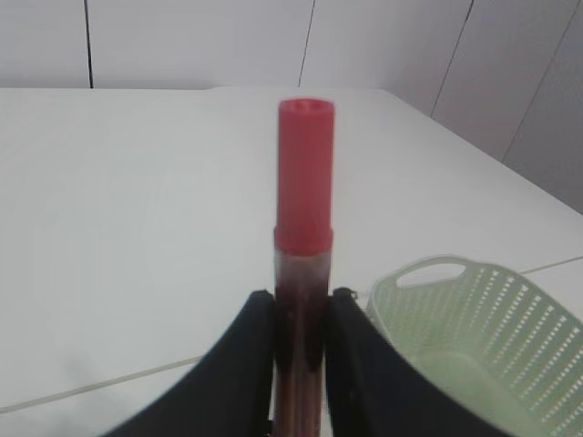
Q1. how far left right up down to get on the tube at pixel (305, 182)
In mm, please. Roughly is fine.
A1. Adjust 1 mm right and 43 mm up.

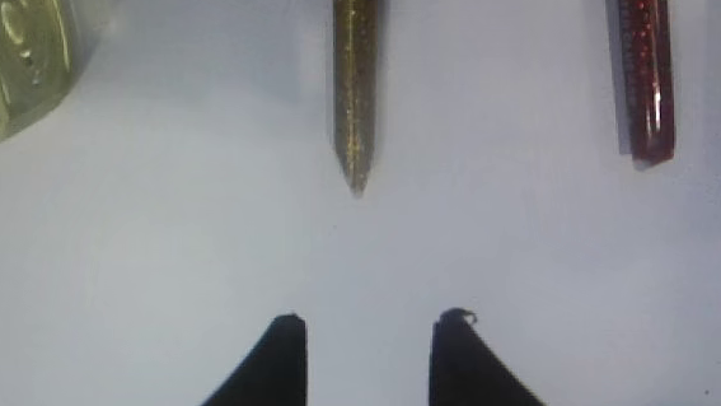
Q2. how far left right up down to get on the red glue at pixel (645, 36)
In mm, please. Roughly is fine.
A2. Adjust 88 mm right and 48 mm up.

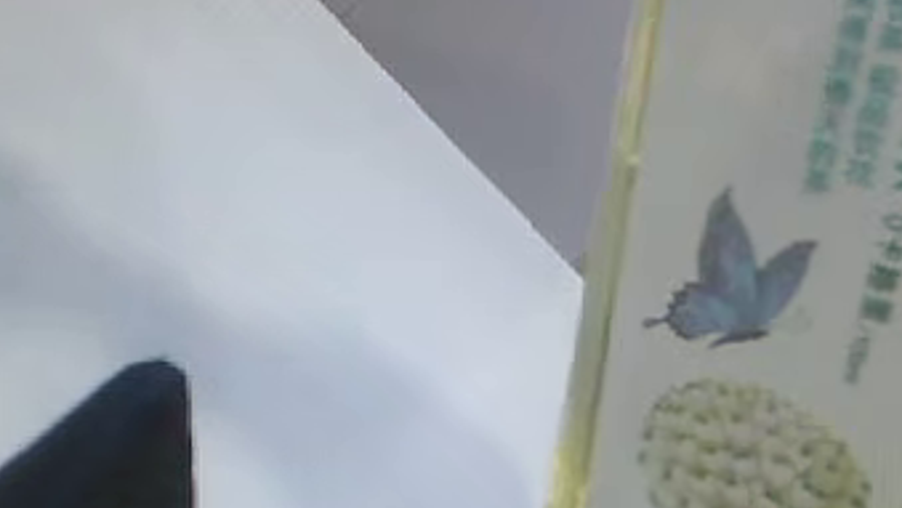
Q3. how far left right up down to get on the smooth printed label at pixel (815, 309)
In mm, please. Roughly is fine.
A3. Adjust 27 mm right and 3 mm up.

